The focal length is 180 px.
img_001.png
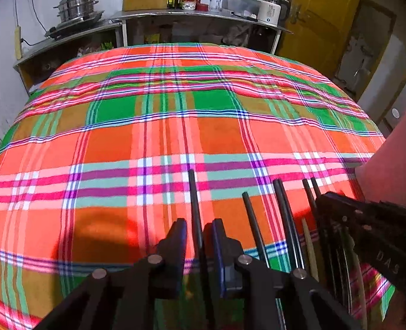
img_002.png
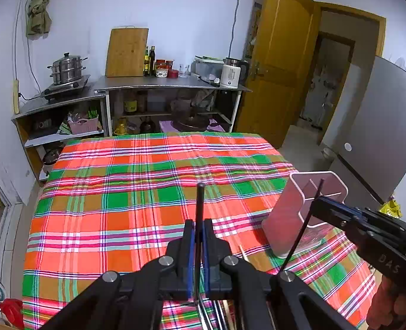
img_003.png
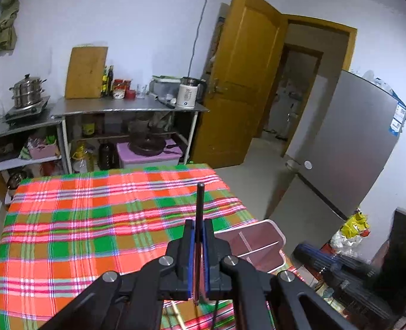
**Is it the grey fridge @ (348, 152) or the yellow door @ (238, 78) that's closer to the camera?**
The grey fridge

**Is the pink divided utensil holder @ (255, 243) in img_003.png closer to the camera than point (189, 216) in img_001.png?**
No

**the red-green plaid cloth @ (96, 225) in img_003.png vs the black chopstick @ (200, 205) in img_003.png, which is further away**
The red-green plaid cloth

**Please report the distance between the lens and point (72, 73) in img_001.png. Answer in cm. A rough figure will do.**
25 cm

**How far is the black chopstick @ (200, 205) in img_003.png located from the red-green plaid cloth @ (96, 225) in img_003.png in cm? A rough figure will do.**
38 cm

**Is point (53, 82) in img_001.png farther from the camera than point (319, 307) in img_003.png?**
Yes

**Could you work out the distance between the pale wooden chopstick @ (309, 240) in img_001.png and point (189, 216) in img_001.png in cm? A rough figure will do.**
10 cm

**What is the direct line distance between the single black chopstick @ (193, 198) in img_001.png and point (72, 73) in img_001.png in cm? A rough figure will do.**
34 cm

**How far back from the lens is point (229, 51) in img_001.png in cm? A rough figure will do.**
36 cm

